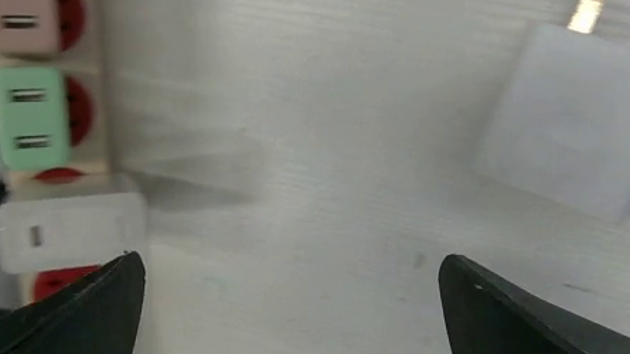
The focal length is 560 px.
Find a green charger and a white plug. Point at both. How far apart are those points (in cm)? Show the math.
Green charger: pixel (27, 96), depth ≈ 21.5 cm
White plug: pixel (585, 115), depth ≈ 20.7 cm
Gap in the image plane ≈ 21.3 cm
Depth gap = 21.5 - 20.7 = 0.8 cm
Distance = sqrt(gap in the image plane^2 + depth gap^2) = sqrt(21.3^2 + 0.8^2) = 21.3 cm
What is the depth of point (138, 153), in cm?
29.0
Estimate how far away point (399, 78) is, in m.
0.23
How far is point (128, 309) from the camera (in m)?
0.14
